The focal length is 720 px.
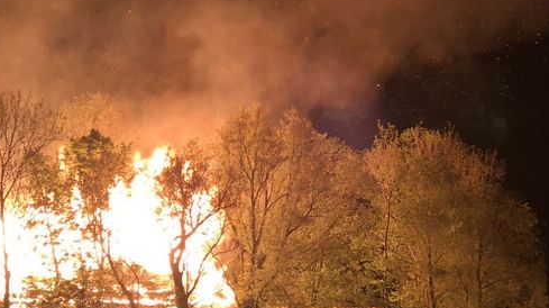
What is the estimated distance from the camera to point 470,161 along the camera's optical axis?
42.6 metres

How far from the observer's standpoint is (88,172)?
118 ft

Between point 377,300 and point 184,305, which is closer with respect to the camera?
point 184,305

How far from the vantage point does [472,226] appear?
40.6 metres

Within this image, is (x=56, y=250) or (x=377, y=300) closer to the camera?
(x=56, y=250)

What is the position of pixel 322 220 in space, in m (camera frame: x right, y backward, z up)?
(2.91, -43.16, -4.06)

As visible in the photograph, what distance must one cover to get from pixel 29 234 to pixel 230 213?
11491 millimetres

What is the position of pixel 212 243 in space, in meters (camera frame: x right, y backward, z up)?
(-3.51, -40.50, -5.09)

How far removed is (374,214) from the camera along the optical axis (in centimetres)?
4617

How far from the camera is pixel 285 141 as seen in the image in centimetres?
4329

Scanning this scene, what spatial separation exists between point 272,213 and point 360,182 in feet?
22.4

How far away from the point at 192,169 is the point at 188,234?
350 centimetres

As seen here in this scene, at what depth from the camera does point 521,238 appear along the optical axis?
133 ft

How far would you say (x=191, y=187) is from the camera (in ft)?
124

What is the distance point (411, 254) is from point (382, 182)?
5427 mm

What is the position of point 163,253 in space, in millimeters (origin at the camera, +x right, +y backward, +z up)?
(-5984, -38310, -5369)

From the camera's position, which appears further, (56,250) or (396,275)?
(396,275)

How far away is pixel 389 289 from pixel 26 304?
22.5m

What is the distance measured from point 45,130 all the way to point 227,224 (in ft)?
38.0

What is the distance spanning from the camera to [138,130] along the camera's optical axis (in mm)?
49340

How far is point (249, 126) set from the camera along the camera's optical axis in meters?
42.5
